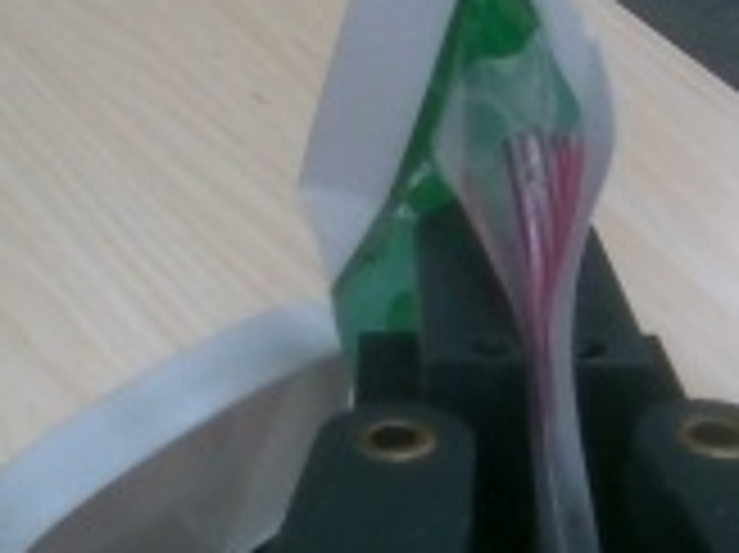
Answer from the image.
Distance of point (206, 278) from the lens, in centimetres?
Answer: 36.6 cm.
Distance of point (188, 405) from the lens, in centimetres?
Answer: 13.6 cm.
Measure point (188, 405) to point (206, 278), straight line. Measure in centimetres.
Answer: 23.3 cm.
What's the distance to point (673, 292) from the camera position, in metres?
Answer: 0.396 m.
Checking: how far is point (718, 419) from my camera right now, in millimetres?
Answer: 71 mm.
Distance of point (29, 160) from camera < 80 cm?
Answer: Yes.
